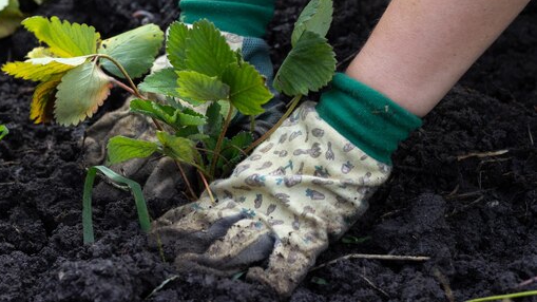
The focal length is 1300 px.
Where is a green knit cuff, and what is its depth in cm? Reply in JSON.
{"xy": [366, 117], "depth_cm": 109.7}
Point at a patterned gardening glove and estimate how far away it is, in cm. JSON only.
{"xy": [289, 193], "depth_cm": 109.1}
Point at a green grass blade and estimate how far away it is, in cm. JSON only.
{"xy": [119, 182], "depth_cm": 112.6}
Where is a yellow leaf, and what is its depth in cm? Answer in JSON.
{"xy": [36, 70], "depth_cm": 110.9}
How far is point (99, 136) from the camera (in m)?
1.22
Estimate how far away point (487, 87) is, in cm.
130.3
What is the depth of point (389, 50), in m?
1.10
